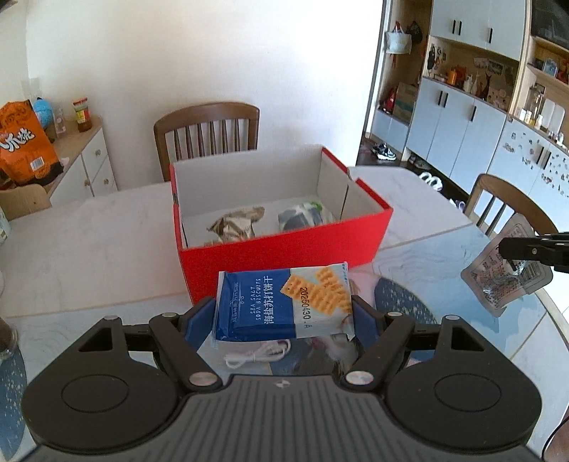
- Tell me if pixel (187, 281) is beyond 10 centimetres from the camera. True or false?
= true
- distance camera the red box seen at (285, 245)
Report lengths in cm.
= 29.6
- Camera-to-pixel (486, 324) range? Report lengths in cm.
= 31.5
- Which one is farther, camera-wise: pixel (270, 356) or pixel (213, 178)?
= pixel (213, 178)
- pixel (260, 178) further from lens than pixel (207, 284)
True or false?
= true
